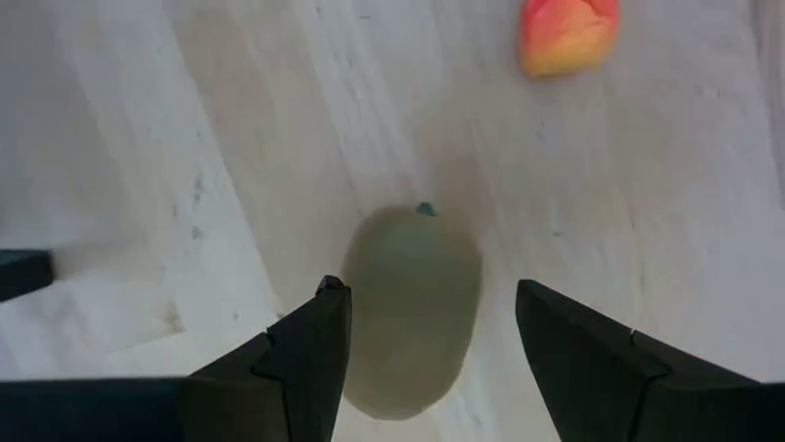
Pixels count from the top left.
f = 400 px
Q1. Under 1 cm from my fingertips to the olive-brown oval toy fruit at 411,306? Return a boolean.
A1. False

